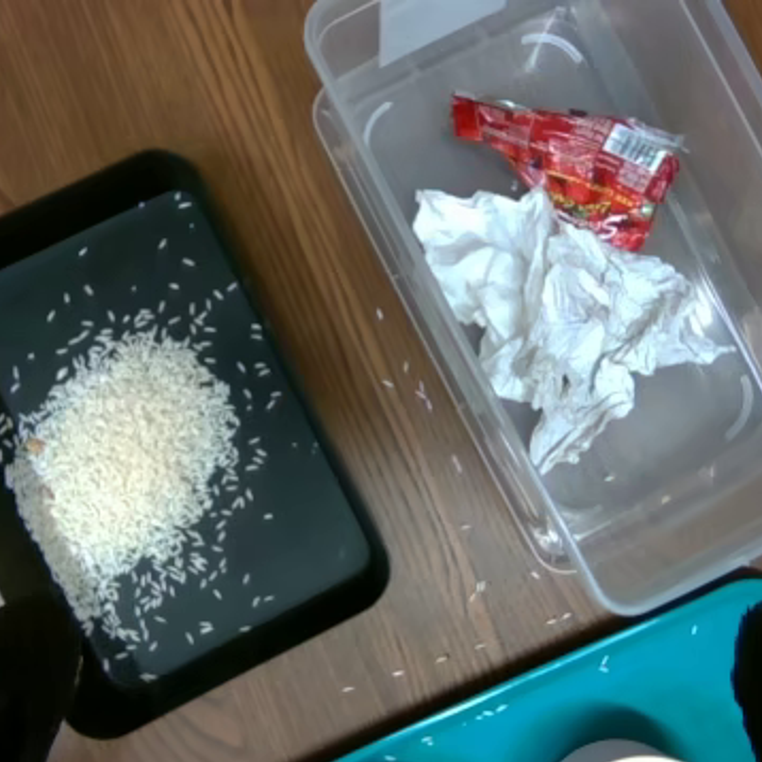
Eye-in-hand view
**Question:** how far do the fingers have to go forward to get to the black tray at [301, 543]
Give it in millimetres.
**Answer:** 250 millimetres

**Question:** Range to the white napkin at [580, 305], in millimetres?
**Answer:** 381 millimetres

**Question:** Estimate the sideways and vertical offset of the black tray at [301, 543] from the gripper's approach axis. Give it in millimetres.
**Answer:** 63 millimetres to the left and 188 millimetres down

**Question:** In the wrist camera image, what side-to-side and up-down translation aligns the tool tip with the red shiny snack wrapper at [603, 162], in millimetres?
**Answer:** 109 millimetres to the right and 14 millimetres up

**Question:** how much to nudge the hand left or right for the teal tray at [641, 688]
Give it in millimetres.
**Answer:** 141 millimetres to the right

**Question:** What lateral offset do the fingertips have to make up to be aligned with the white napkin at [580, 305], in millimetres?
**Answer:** 94 millimetres to the right

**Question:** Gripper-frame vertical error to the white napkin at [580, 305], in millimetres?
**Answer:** 56 millimetres down

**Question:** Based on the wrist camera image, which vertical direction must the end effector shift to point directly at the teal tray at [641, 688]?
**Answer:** down

